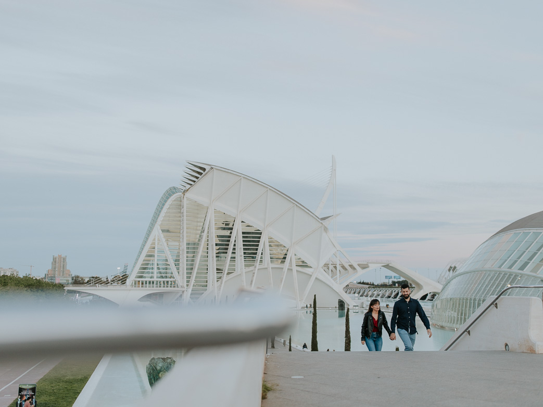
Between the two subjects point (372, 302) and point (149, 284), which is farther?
point (149, 284)

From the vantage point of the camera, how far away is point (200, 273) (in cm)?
6282

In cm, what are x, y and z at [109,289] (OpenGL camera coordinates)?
(-1674, -883, -5595)

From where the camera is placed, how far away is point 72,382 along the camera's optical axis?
6.13 ft

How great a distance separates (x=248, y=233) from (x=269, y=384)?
5381 centimetres

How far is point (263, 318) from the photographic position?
117cm

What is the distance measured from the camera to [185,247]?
2431 inches

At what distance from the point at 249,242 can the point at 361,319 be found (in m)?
17.0

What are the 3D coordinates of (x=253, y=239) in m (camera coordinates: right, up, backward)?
(-2.02, -3.96, -60.22)

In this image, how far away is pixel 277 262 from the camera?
60968 millimetres

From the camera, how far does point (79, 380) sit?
110cm

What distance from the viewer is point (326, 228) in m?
60.5

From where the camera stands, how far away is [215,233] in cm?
5969

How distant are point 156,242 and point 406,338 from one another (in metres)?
53.5

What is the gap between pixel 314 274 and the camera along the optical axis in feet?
191

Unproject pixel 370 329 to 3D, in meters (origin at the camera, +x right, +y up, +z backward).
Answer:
(2.09, -2.67, -11.47)

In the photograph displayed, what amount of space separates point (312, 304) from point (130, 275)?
21213 millimetres

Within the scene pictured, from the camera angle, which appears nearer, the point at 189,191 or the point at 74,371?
the point at 74,371

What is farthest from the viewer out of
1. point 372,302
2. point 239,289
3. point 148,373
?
point 372,302

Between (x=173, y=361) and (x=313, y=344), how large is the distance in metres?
29.4

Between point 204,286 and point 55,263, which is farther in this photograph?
point 204,286

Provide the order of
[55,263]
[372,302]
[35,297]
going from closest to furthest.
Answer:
[35,297] < [55,263] < [372,302]

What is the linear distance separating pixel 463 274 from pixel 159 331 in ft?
102
